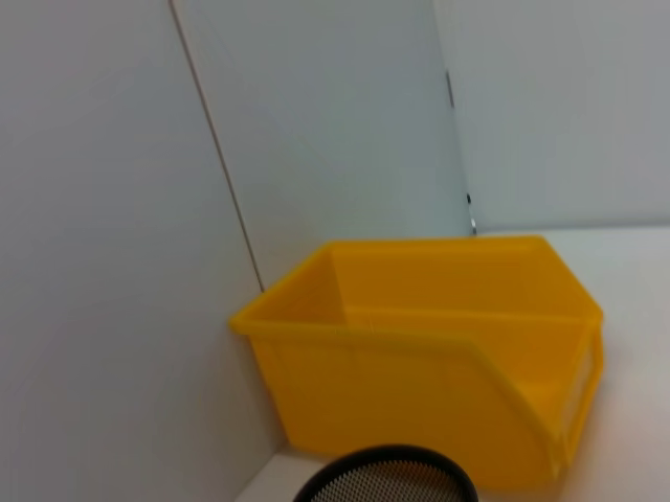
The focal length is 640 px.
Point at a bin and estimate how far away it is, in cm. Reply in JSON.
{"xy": [440, 355], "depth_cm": 36.4}
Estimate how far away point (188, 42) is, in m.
0.418
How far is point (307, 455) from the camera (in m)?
0.483
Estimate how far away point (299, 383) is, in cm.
44.4
